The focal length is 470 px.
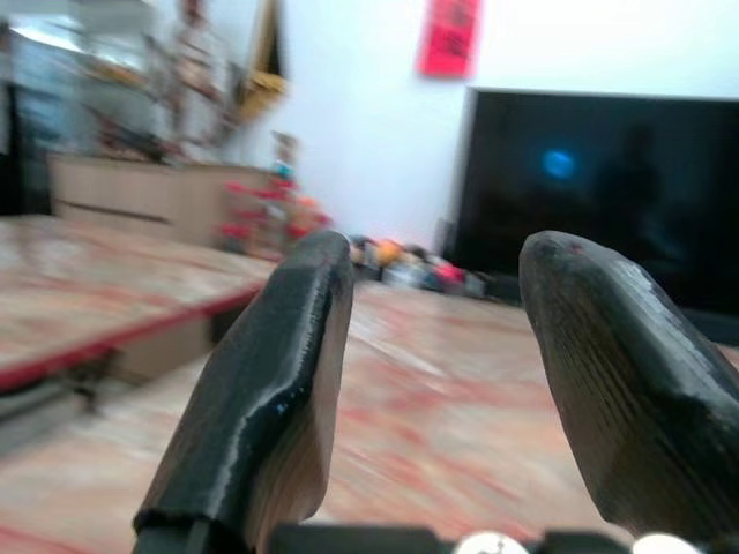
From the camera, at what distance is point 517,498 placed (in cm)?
30.4

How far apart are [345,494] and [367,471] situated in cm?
3.0

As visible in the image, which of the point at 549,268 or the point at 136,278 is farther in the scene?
the point at 136,278

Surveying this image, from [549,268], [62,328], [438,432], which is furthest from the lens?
[62,328]

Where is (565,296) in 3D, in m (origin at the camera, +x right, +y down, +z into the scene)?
(0.033, 0.004, 0.077)

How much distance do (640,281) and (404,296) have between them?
78.0cm

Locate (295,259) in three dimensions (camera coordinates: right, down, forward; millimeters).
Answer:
(-12, -2, 75)

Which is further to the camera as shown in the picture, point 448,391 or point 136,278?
point 136,278

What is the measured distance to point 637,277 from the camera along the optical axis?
0.069 meters

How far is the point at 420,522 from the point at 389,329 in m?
0.363

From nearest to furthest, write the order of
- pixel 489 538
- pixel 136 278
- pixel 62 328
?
pixel 489 538 → pixel 62 328 → pixel 136 278

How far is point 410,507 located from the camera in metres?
0.282

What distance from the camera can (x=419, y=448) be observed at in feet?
1.149

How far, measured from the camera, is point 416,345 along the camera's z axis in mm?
577

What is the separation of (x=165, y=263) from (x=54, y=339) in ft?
1.215

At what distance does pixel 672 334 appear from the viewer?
60mm

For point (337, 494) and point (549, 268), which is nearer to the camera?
point (549, 268)

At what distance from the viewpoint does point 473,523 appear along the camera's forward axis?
0.903ft

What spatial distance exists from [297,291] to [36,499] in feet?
0.926

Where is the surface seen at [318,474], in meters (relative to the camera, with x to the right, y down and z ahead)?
(-0.007, 0.029, 0.067)

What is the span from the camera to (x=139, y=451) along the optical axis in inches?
12.12

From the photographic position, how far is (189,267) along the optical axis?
85.9 centimetres

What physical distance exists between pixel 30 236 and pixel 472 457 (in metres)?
0.969
